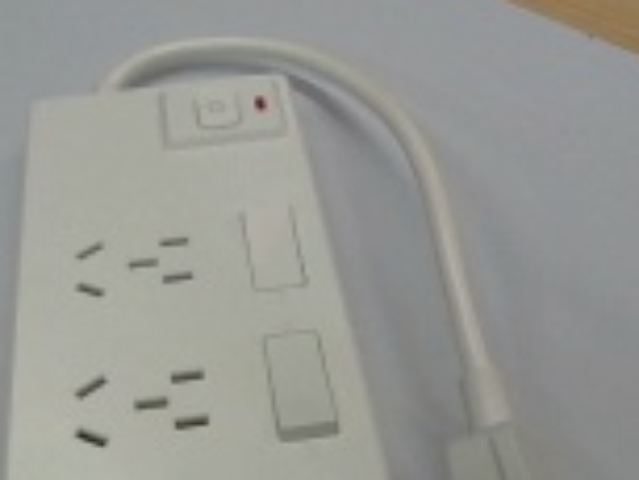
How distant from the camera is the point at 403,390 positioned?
24.8cm

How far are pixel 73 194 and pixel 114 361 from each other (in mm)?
61

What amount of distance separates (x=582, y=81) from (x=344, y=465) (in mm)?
191

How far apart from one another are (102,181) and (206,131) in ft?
0.116

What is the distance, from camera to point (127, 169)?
268 mm

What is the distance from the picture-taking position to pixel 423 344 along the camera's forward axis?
0.258 m

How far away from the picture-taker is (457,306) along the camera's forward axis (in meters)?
0.231

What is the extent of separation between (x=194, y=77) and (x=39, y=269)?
11.6 cm

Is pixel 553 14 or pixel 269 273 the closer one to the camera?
pixel 269 273

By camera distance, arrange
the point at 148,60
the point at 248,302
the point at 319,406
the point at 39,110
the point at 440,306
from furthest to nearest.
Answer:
1. the point at 148,60
2. the point at 39,110
3. the point at 440,306
4. the point at 248,302
5. the point at 319,406

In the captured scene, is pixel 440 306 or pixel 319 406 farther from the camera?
pixel 440 306

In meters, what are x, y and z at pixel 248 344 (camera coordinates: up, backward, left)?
(-0.026, -0.227, 0.018)

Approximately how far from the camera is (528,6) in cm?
40.1

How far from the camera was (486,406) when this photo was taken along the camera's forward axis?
0.211 meters

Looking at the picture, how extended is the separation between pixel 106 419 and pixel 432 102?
0.172 metres

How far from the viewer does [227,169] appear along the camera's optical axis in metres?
0.268

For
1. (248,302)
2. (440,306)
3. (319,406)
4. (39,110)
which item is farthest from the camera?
(39,110)

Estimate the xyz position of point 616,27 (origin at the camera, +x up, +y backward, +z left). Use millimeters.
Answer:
(92, -391, -126)

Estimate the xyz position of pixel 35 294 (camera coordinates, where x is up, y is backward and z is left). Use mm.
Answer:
(-14, -238, 75)

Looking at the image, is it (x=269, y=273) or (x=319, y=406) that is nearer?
(x=319, y=406)

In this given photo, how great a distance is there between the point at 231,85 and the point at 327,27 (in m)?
0.080

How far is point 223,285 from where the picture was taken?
0.238 meters

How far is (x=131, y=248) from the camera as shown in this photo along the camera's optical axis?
0.247 m
